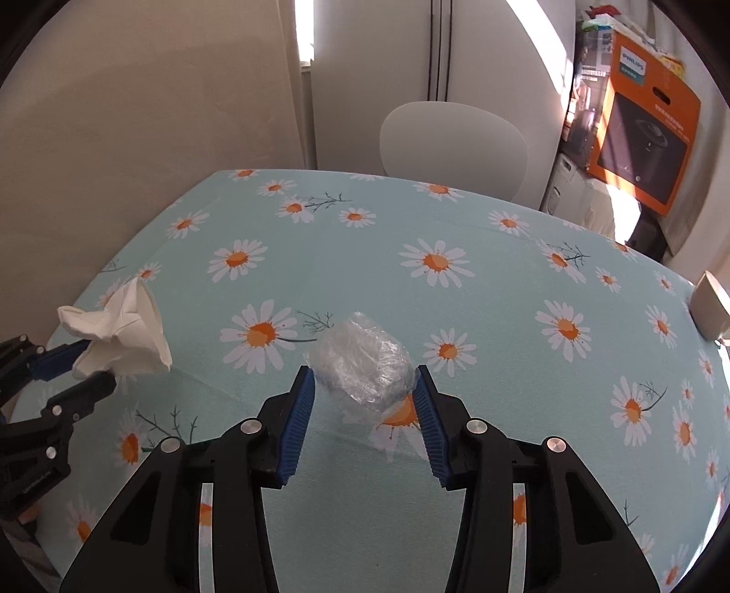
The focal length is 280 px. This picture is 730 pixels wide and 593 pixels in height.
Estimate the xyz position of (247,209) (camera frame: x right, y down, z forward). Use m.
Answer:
(-0.139, -0.118, 0.316)

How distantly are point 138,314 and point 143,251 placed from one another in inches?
9.37

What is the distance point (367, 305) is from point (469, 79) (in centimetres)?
99.4

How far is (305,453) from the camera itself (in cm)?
13.9

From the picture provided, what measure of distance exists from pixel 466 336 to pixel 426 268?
2.89 inches

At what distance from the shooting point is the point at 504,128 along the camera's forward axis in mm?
534

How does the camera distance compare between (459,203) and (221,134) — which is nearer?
(459,203)

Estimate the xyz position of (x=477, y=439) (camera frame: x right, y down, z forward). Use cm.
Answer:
(3.3, 3.8, 6.7)

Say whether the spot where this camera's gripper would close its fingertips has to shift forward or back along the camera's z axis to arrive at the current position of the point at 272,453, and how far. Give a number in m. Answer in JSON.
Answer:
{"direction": "back", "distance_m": 0.061}

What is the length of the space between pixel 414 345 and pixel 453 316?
0.04 metres

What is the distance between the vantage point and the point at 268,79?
1.497 ft

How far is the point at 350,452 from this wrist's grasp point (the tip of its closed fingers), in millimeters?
46

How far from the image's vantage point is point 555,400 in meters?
0.15

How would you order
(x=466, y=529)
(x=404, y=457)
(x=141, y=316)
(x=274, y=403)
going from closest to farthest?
(x=466, y=529), (x=274, y=403), (x=141, y=316), (x=404, y=457)

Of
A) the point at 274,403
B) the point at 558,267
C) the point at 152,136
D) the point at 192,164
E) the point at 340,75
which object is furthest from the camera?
the point at 340,75

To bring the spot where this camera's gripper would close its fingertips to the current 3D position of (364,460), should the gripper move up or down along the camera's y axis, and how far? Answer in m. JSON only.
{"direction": "down", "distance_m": 0.049}

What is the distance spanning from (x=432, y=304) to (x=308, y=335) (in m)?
0.10

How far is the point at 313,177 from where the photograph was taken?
0.37 meters

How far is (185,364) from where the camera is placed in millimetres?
175

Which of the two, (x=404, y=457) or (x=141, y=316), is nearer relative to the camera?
(x=141, y=316)

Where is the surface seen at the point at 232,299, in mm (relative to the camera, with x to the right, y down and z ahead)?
(-104, -5, 217)

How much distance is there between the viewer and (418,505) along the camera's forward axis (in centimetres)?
11.8

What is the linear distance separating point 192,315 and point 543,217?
42.1 centimetres

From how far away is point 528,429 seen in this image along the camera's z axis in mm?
140

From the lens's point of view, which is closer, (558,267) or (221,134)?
(558,267)

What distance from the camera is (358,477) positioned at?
13.0 cm

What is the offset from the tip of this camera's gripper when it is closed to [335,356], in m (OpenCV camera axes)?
(-0.012, -0.012, 0.002)
